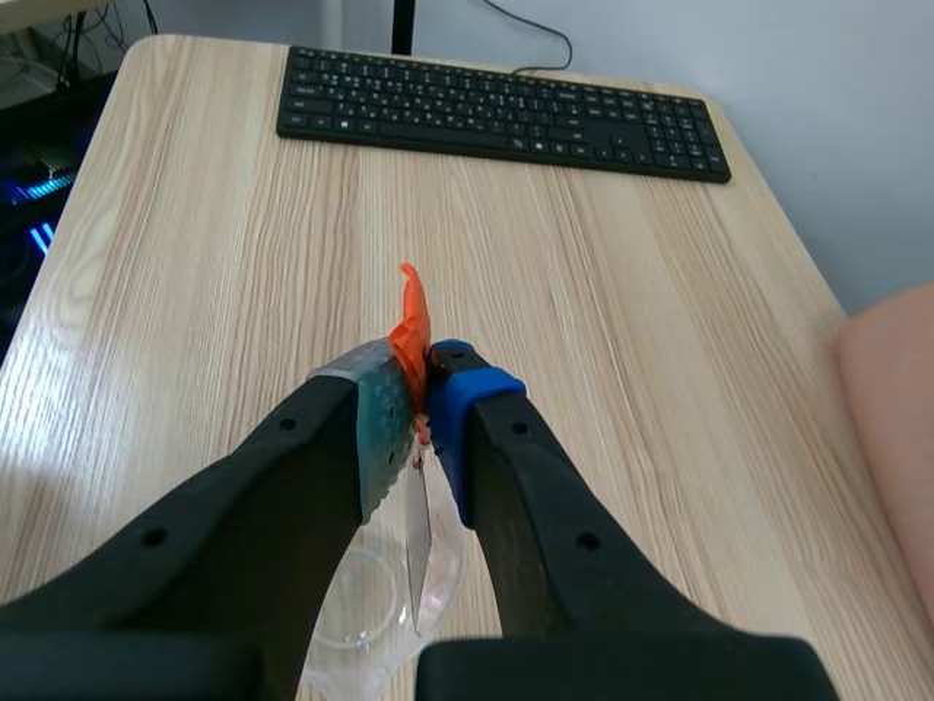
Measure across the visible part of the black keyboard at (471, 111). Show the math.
Real size: about 40.8 cm
Edges: (282, 91), (717, 139)
Apparent size = sqrt((717 - 282)^2 + (139 - 91)^2) = 438 px
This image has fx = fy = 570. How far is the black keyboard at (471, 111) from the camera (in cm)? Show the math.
Depth = focal length * real size / apparent size = 570 * 40.8 / 438 = 53.1 cm
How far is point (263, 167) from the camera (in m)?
0.446
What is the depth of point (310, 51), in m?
0.513
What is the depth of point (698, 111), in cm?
57.7
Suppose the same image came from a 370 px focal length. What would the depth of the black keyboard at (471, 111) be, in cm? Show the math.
Depth = focal length * real size / apparent size = 370 * 40.8 / 438 = 34.5 cm
